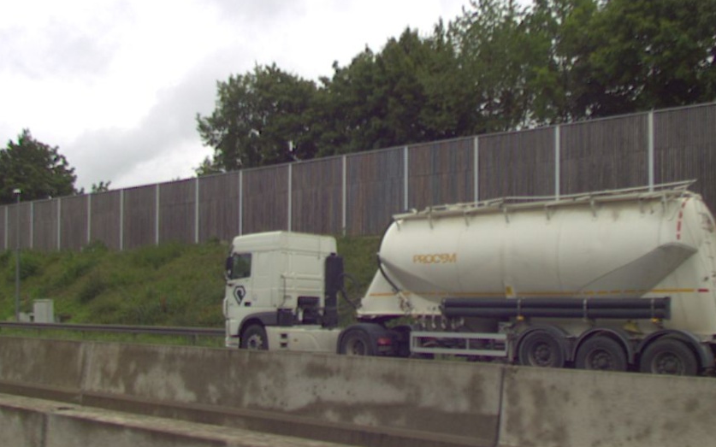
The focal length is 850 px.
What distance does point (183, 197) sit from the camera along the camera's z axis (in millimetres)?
53007

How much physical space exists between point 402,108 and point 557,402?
127 feet

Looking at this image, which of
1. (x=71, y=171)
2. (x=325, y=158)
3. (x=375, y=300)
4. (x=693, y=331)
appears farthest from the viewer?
(x=71, y=171)

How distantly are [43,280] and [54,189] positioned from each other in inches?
635

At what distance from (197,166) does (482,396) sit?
5220cm

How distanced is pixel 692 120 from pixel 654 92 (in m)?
3.53

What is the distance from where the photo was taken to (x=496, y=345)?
61.2 feet

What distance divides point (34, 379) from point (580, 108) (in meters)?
30.6

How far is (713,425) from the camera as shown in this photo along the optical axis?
231 inches

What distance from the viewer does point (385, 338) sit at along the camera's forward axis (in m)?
20.0

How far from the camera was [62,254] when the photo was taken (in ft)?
202

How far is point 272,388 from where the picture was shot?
8.49 meters

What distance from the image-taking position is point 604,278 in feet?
55.3

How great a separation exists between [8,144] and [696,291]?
64.7 meters

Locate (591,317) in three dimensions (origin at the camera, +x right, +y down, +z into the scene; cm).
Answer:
(454, 180, 1678)

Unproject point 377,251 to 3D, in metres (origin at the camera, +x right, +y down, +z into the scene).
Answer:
(0.50, 0.75, 23.20)

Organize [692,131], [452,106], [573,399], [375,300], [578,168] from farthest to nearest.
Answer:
[452,106] > [578,168] > [692,131] > [375,300] > [573,399]

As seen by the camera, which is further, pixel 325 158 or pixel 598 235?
pixel 325 158

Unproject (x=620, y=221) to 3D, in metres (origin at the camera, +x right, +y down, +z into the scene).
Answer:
(5.08, -0.03, 16.80)

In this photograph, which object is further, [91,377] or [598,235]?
[598,235]

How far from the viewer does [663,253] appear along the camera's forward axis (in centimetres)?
1609

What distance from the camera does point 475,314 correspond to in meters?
18.8

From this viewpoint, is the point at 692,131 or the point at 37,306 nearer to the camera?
the point at 692,131
